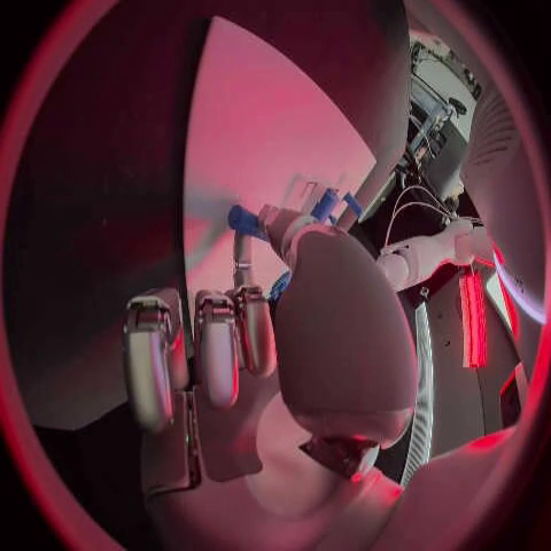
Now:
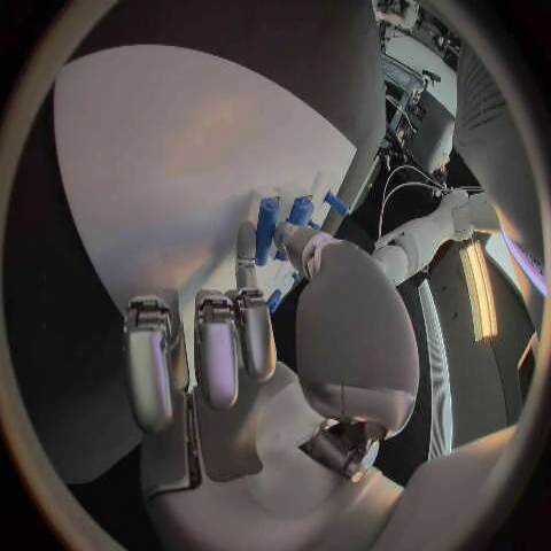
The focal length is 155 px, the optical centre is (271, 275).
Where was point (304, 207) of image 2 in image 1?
[333, 198]
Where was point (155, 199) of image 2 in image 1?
[241, 154]
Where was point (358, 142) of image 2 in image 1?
[378, 155]
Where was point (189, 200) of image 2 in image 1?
[261, 164]
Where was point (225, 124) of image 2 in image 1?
[296, 119]
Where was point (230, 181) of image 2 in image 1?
[287, 161]
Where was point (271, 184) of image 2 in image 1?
[311, 172]
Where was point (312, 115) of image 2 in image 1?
[349, 126]
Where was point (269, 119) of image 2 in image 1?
[321, 124]
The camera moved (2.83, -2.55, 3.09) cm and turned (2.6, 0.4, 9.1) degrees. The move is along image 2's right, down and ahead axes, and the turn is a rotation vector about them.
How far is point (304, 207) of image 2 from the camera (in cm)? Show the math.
Same point in image 1: (333, 198)
Lens distortion: too large to triangulate
Estimated depth ~ 14.0 cm
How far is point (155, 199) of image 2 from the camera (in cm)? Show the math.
Same point in image 1: (241, 154)
Lens distortion: too large to triangulate
Estimated depth ~ 6.1 cm
